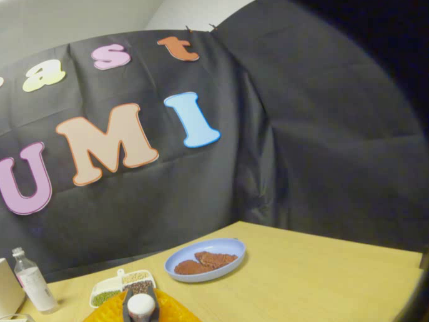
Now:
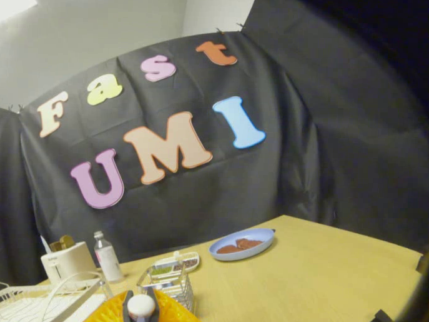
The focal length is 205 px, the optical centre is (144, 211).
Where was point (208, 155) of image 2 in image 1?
[154, 154]
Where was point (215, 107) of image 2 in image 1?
[167, 101]
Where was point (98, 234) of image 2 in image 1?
[18, 252]
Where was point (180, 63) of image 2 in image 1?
[136, 53]
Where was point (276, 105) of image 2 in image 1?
[236, 105]
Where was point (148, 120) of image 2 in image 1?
[87, 111]
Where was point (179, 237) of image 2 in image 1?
[117, 248]
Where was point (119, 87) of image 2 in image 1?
[62, 73]
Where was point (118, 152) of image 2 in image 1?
[48, 146]
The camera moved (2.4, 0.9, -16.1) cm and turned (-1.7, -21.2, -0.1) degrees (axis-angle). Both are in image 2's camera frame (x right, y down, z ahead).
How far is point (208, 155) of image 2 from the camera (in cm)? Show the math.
In image 1: (154, 154)
Lens distortion: too large to triangulate
Estimated depth ≈ 86.0 cm
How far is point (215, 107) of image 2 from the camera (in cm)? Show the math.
In image 1: (167, 101)
Lens distortion: too large to triangulate
Estimated depth ≈ 81.4 cm
